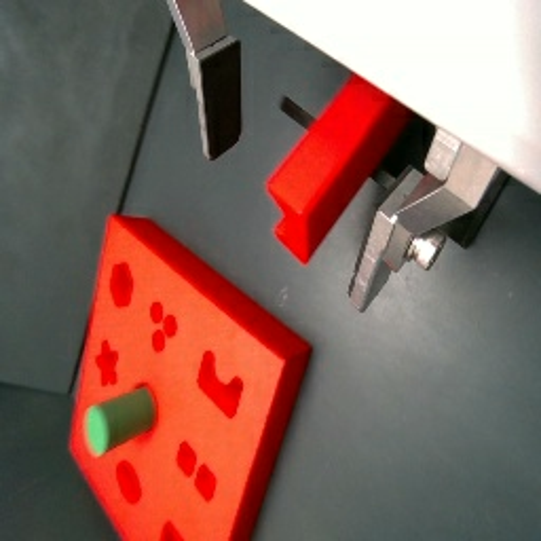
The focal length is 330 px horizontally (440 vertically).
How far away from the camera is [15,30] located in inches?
13.01

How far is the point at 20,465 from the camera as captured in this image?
0.414 meters

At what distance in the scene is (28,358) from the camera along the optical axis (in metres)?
0.459

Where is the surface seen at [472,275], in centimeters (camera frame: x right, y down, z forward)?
(13.7, 0.1, 21.6)

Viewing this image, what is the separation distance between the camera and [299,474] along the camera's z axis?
0.289m

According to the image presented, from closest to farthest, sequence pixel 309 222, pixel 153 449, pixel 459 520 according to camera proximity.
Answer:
pixel 309 222
pixel 459 520
pixel 153 449

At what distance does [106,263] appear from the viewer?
1.153 feet

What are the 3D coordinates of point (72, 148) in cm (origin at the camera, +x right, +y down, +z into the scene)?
(-22.0, -10.7, 37.8)

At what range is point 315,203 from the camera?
14.8cm

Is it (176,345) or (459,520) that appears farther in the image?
(176,345)

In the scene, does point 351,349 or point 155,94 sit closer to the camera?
point 351,349

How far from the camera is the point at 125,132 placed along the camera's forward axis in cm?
38.2

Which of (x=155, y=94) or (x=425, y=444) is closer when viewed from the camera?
(x=425, y=444)

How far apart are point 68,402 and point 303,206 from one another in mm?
490

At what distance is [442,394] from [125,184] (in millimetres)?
372

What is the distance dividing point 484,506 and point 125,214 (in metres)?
0.410

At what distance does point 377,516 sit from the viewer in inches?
9.95

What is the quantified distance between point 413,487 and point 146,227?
308 millimetres

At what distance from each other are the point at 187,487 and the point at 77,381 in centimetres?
28.4

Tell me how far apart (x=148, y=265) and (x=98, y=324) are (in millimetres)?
100

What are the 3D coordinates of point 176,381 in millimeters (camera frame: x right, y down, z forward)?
(-79, 73, 298)

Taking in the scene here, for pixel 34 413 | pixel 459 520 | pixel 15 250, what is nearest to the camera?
pixel 459 520

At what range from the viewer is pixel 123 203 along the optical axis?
16.27 inches
